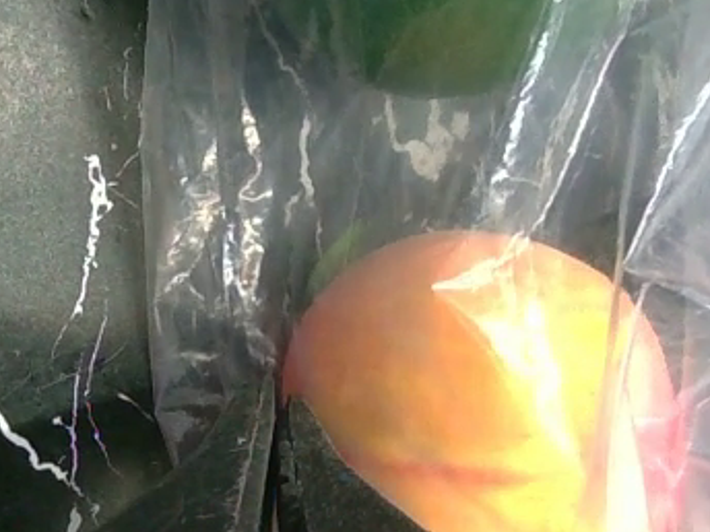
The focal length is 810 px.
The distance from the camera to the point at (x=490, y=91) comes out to 15.3 centimeters.
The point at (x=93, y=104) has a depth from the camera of 13.4 centimeters.
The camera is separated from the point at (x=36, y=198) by 12.7 centimeters.
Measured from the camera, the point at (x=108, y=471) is 14.1 centimeters away.
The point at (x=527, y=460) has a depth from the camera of 13.4 centimeters.
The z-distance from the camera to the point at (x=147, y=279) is 14.4 centimeters.
